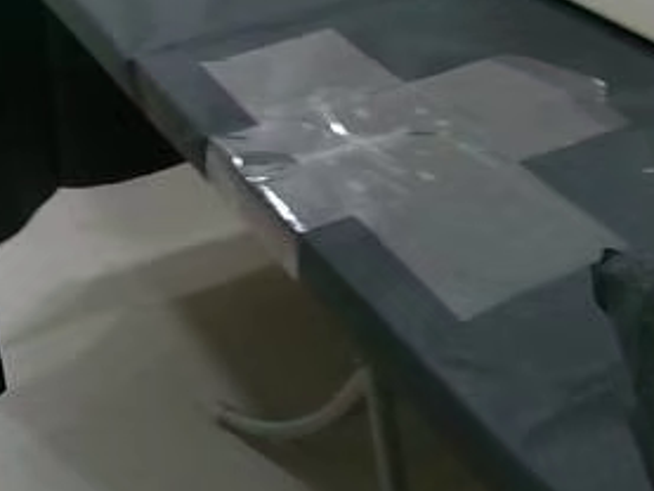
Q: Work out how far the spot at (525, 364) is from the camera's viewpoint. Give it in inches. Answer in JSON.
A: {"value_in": 8.7}
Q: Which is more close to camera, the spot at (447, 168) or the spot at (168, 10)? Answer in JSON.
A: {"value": "spot at (447, 168)"}
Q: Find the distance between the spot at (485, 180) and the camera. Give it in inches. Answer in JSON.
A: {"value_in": 11.2}
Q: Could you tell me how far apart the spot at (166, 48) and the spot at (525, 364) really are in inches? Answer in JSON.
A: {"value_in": 8.0}
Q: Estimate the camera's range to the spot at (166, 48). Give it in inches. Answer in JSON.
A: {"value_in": 14.2}
